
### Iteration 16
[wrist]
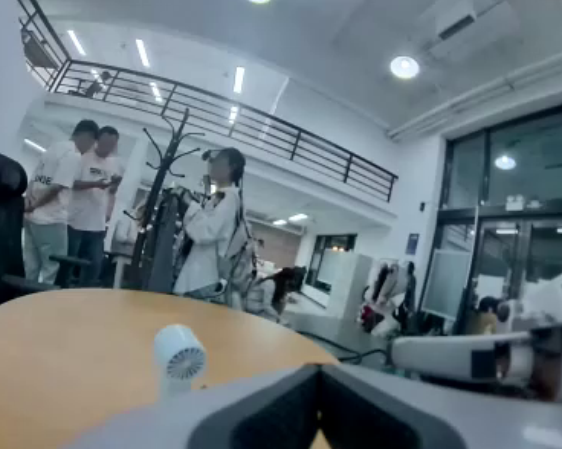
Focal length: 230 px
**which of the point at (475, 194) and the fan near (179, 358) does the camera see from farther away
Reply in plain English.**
Out of the point at (475, 194) and the fan near (179, 358), the one further from the camera is the point at (475, 194).


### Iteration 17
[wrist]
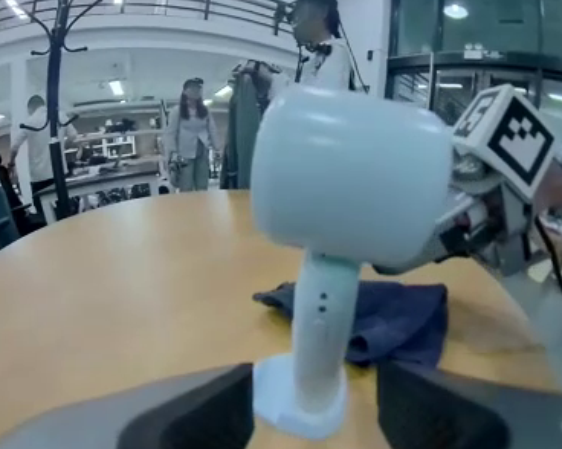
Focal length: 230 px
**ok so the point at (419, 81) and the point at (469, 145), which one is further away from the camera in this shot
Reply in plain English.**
For the point at (419, 81) versus the point at (469, 145), the deeper object is the point at (419, 81).

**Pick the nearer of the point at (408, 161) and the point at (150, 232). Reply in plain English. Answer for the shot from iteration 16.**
Comparing the point at (408, 161) with the point at (150, 232), the nearer to the camera is the point at (150, 232).

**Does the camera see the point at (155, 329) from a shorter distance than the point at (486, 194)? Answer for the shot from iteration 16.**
Yes.

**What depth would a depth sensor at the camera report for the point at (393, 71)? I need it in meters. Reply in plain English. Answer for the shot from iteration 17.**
Looking through the camera, the point at (393, 71) is about 2.93 m away.

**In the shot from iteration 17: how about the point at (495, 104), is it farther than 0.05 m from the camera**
Yes.

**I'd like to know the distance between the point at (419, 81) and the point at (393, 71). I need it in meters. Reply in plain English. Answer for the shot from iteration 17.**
The 3D distance between the point at (419, 81) and the point at (393, 71) comes to 0.45 m.

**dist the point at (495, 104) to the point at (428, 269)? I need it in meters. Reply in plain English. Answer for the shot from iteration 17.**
The distance separating the point at (495, 104) and the point at (428, 269) is roughly 0.29 m.

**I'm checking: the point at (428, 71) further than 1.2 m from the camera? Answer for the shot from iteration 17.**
Yes.

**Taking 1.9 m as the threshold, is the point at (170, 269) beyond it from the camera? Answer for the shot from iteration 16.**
No.

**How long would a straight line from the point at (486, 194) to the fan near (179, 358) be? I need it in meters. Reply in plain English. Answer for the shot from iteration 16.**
The Euclidean distance from the point at (486, 194) to the fan near (179, 358) measures 3.87 m.

